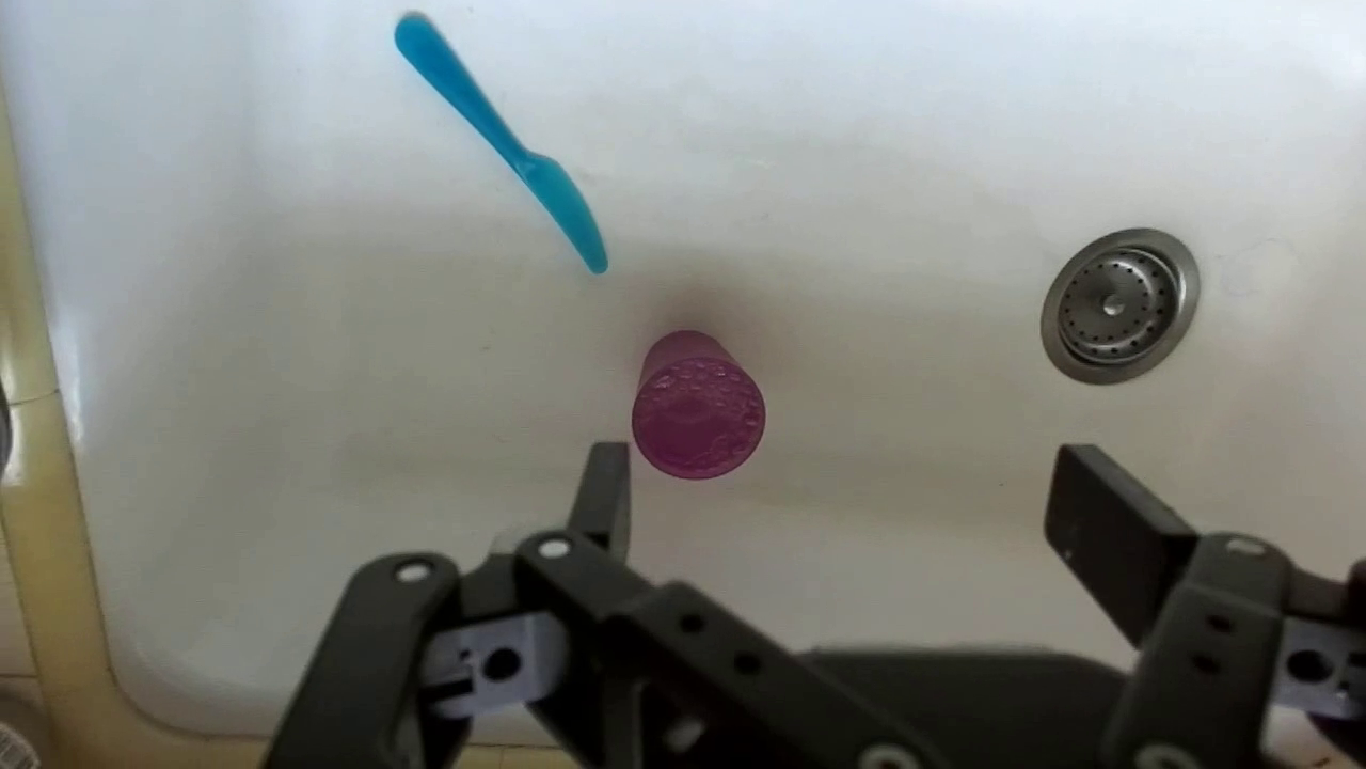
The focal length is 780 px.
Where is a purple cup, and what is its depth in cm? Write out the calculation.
Position in the image: (699, 402)
Edges: (637, 393), (764, 422)
Size in the image = √((764 − 637)² + (422 − 393)²) = 130 px
Physical size ≈ 7.5 cm
Distance from the camera = focal length × physical size / size in the image = 780 × 7.5 / 130 = 45.0 cm
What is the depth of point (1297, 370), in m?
0.540
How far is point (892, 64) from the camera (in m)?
0.454
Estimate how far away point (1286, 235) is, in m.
0.516
